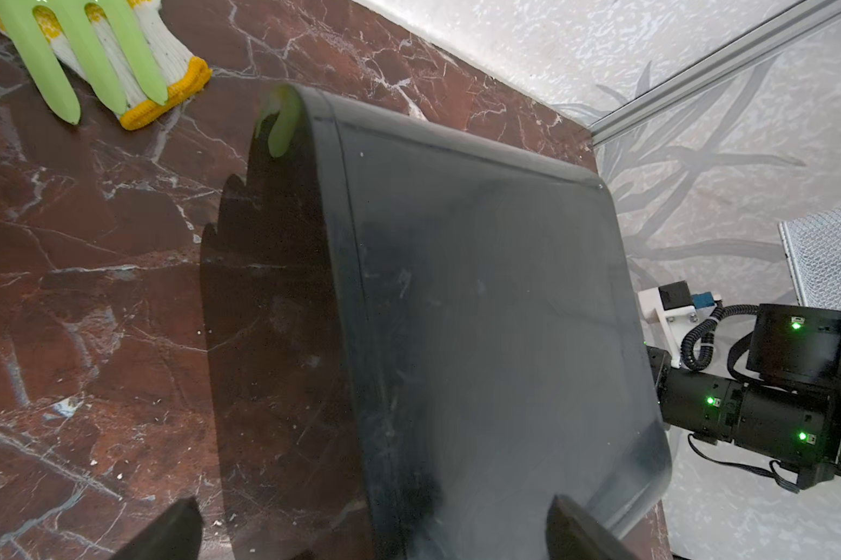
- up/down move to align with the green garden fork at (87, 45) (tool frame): 12 cm up.
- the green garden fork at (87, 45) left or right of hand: Left.
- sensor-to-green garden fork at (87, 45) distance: 23 cm.
